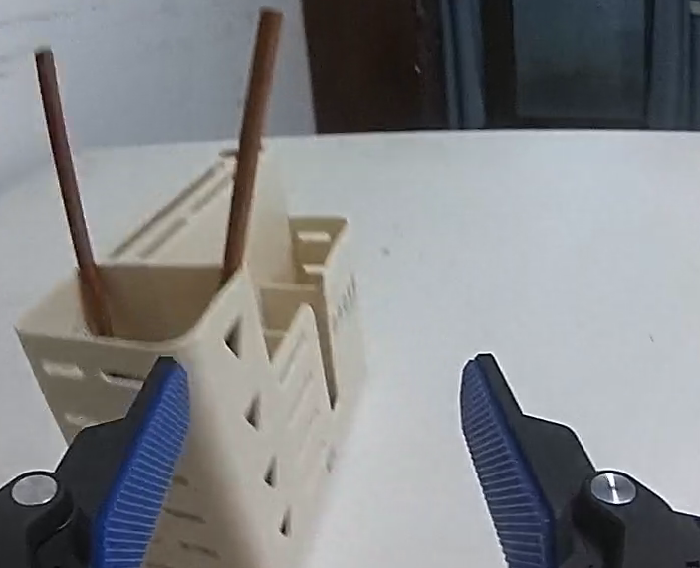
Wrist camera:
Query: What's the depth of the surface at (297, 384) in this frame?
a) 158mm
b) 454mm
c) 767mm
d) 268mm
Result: d
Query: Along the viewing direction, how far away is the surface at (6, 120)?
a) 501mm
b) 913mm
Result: b
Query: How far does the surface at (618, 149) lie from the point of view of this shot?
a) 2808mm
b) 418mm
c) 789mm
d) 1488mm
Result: c
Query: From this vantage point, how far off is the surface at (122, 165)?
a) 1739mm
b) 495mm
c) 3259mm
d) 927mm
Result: d
